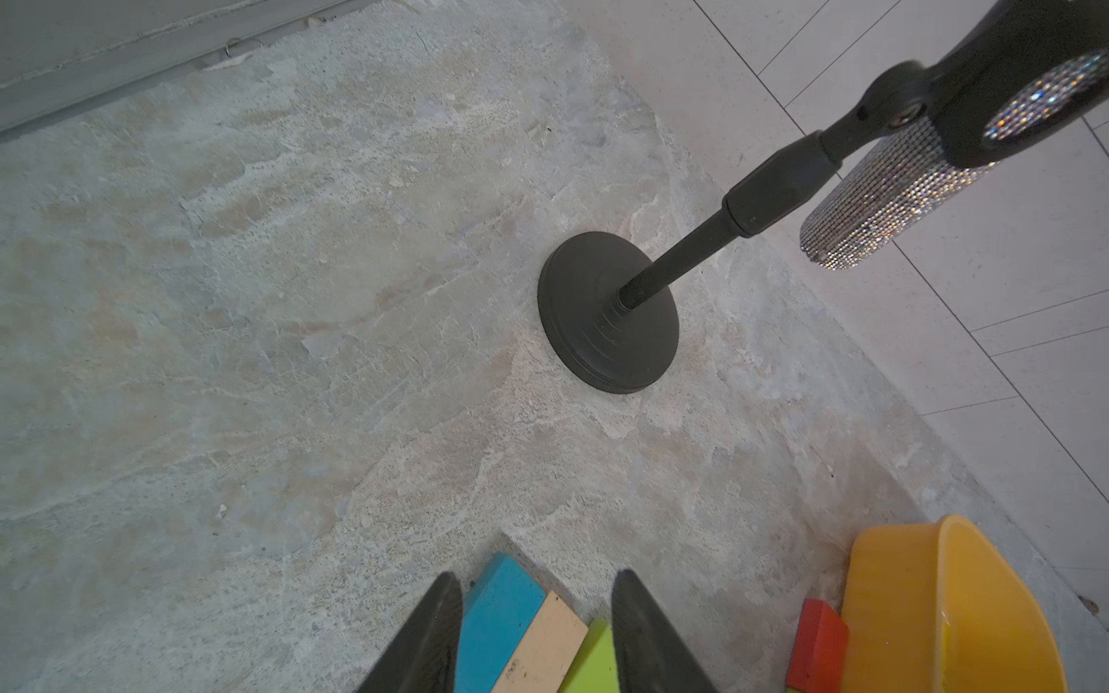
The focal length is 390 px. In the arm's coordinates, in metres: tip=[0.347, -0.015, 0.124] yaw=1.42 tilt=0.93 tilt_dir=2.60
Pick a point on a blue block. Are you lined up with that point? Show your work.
Blue block: at (502, 602)
Going straight down, the gripper lands at: (436, 553)
Error right in the image ≈ 0.030 m
Error up in the image ≈ -0.021 m
Image right, in the arm's axes = (cos(yaw), sin(yaw)) = (cos(1.42), sin(1.42)) = (0.150, 0.989)
Image up, in the arm's axes = (-sin(yaw), cos(yaw)) = (-0.989, 0.150)
Move = error right × image right + error up × image up = 0.030 × (0.150, 0.989) + (-0.021) × (-0.989, 0.150) = (0.025, 0.027) m
New position = tip + move = (0.347, -0.015) + (0.025, 0.027) = (0.372, 0.012) m
Length of the move = √(0.025² + 0.027²) = 0.037 m
Lined up (within 0.02 m)? 0.037 ≥ 0.02, so no
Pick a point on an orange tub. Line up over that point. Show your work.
Orange tub: at (918, 602)
Going straight down, the gripper lands at: (436, 553)
Error right in the image ≈ 0.306 m
Error up in the image ≈ -0.035 m
Image right, in the arm's axes = (cos(yaw), sin(yaw)) = (cos(1.42), sin(1.42)) = (0.150, 0.989)
Image up, in the arm's axes = (-sin(yaw), cos(yaw)) = (-0.989, 0.150)
Move = error right × image right + error up × image up = 0.306 × (0.150, 0.989) + (-0.035) × (-0.989, 0.150) = (0.081, 0.297) m
New position = tip + move = (0.347, -0.015) + (0.081, 0.297) = (0.428, 0.282) m
Length of the move = √(0.081² + 0.297²) = 0.308 m
Lined up before the move (within 0.02 m)? 0.308 ≥ 0.02, so no
